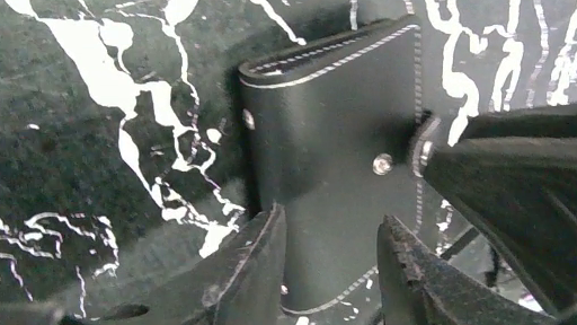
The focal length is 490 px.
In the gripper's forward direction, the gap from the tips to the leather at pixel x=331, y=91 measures 35 millimeters.
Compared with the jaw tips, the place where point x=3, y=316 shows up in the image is lower.
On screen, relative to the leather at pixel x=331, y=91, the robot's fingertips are lower.
